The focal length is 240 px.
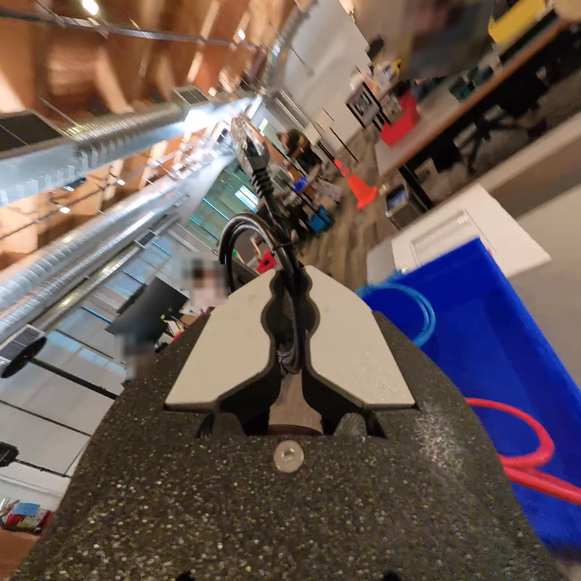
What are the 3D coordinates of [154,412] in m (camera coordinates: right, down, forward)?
(-0.034, 0.031, 0.061)

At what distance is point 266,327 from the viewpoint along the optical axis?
8.9cm

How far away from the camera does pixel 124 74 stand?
287.2 centimetres

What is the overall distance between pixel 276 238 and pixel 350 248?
3002mm

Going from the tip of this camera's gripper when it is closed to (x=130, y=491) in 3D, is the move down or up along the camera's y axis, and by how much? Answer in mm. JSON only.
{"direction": "down", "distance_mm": 47}

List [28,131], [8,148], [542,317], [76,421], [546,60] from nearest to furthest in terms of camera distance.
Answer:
[542,317] → [546,60] → [8,148] → [28,131] → [76,421]

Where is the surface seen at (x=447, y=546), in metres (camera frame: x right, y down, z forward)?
(0.025, 0.041, 0.039)

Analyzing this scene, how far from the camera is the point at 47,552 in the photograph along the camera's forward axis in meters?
0.04

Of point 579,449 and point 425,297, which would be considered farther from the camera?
point 425,297

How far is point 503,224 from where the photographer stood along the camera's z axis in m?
0.43

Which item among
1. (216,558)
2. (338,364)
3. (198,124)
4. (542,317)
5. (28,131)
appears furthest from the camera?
(198,124)

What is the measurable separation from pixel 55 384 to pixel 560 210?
22.019 ft

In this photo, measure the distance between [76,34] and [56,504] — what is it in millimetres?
6387

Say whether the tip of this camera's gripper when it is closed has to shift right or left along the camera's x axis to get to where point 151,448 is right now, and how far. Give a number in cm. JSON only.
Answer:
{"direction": "left", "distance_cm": 3.0}

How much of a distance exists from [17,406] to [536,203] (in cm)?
668.3

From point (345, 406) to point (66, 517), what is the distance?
6.0 centimetres

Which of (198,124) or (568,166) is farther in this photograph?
(198,124)

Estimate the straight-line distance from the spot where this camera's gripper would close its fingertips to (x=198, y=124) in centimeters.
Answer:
503.7

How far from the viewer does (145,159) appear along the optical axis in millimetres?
4749

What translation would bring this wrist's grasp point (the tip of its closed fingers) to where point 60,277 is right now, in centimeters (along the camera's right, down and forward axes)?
(-387.9, -21.2, 396.1)

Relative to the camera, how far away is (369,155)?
16.146ft

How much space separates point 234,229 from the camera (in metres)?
0.15

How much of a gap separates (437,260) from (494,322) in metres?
0.12

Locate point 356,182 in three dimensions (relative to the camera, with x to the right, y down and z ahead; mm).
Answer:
(902, -1468, 3309)

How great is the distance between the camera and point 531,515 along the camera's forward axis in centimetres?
21.9

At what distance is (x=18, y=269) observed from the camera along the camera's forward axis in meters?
3.29

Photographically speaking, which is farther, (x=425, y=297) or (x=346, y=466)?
(x=425, y=297)
